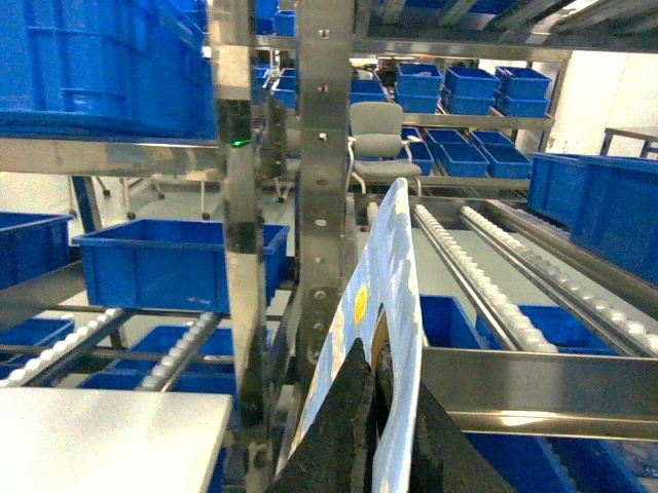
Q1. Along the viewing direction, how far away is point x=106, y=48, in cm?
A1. 39.1

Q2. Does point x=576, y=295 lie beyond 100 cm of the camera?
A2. no

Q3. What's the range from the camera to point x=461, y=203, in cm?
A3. 126.7

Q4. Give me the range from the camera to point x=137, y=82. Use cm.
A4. 44.3

